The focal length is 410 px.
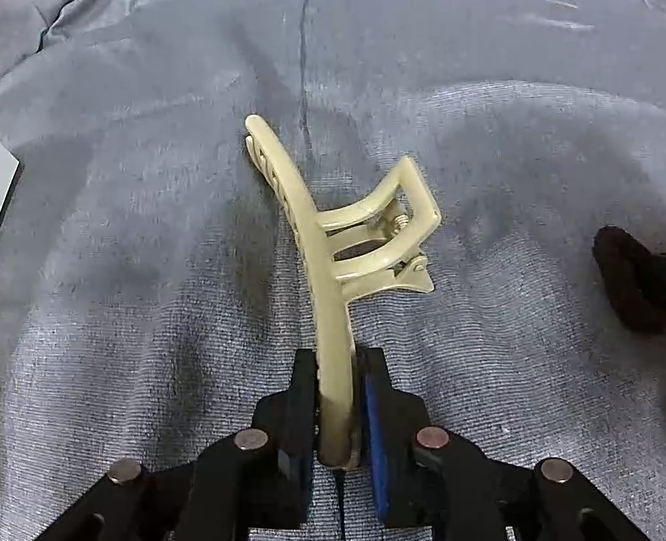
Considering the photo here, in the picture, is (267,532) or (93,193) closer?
(267,532)

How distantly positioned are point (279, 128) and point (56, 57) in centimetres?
28.2

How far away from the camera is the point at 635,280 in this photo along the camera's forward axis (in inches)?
5.04

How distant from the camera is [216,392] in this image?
0.396 ft

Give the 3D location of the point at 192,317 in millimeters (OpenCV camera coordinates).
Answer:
(-47, 16, 132)

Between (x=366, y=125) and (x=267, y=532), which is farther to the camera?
(x=366, y=125)

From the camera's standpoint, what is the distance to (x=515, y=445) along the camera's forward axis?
0.367 ft

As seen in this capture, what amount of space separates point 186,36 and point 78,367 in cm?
24.5

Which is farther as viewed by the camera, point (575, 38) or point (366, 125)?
point (575, 38)

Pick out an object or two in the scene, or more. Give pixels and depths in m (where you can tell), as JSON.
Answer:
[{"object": "hair tie", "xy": [626, 279]}, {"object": "grey cloth", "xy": [467, 67], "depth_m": 0.219}]

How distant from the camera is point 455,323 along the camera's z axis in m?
0.136

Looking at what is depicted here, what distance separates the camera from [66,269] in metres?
0.152

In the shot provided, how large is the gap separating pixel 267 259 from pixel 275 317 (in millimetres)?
23

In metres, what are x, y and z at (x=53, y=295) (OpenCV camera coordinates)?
(-0.120, 0.012, 0.146)

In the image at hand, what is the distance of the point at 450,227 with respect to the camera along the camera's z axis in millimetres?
162

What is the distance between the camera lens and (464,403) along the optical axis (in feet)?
0.395

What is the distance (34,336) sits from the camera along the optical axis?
0.137 metres

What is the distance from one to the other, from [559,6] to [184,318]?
15.81 inches
